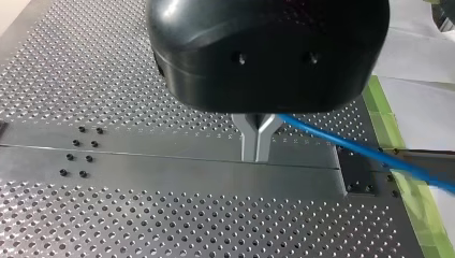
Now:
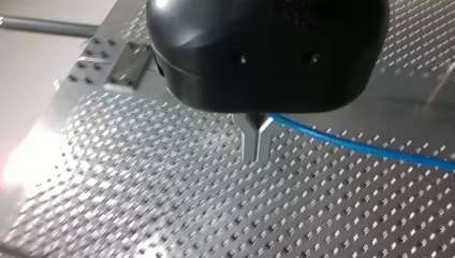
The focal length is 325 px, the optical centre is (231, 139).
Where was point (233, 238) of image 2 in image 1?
out of view
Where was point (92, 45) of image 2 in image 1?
out of view
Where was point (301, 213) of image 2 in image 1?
out of view
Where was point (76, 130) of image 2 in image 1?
out of view
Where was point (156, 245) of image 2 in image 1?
out of view
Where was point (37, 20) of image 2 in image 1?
out of view
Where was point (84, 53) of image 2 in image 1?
out of view
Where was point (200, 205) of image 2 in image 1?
out of view
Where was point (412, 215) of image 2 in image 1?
out of view
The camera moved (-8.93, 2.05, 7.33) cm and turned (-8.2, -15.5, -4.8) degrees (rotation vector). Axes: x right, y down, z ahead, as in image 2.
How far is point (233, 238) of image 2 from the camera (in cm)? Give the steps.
In image 1: out of view, so can't triangulate
Estimated depth ~ 37.6 cm
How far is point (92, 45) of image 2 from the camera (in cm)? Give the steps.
In image 1: out of view, so can't triangulate
Estimated depth ~ 57.1 cm
